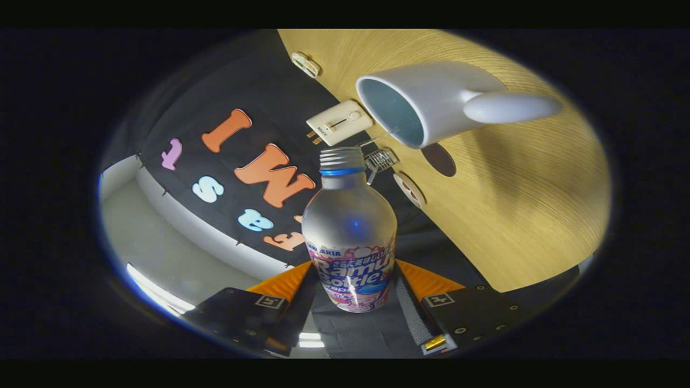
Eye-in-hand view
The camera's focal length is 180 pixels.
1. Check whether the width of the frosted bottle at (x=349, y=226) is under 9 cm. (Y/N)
Y
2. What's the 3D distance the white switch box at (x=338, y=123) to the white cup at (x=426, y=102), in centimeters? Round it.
They're about 42 cm apart.
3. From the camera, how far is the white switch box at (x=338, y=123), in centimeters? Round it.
Looks like 44 cm.
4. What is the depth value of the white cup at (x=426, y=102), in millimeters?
About 74 mm.
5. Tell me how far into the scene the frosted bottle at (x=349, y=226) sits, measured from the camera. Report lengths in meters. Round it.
It's 0.10 m away.
